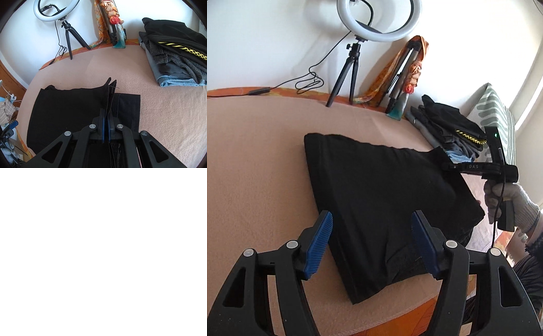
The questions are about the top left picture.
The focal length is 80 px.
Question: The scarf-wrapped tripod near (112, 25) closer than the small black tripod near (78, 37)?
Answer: Yes.

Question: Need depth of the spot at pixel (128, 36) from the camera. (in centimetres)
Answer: 32.8 cm.

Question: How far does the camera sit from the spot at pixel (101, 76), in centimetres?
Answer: 22.9 cm.

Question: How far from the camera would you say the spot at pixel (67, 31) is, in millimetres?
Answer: 263 mm.

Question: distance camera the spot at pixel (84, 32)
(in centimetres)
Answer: 33.9 cm.

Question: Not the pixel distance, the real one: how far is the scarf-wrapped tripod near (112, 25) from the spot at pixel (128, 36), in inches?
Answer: 5.2 in.

